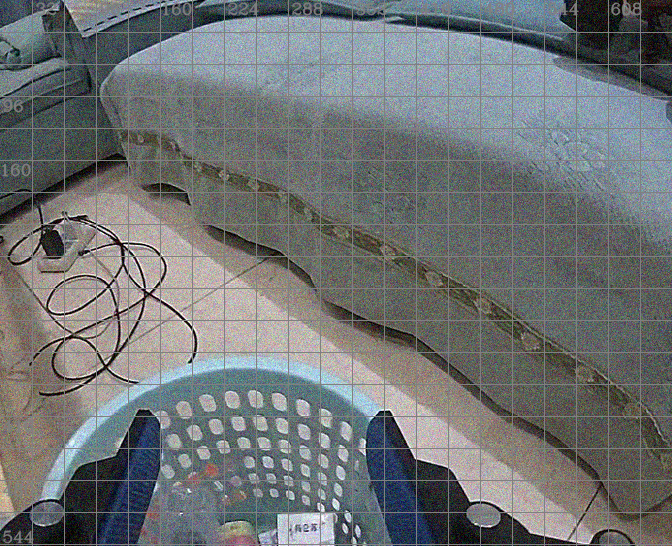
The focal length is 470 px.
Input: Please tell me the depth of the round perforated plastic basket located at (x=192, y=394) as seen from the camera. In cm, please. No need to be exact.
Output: About 36cm.
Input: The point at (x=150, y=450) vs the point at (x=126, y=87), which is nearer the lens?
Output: The nearer one is the point at (x=150, y=450).
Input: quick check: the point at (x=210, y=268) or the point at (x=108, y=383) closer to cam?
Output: The point at (x=108, y=383).
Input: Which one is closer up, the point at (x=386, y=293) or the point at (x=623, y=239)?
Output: The point at (x=623, y=239), by the look of it.
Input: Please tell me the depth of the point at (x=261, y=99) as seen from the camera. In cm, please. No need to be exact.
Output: Roughly 71cm.
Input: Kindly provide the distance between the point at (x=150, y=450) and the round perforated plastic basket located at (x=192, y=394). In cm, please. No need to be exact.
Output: roughly 28cm
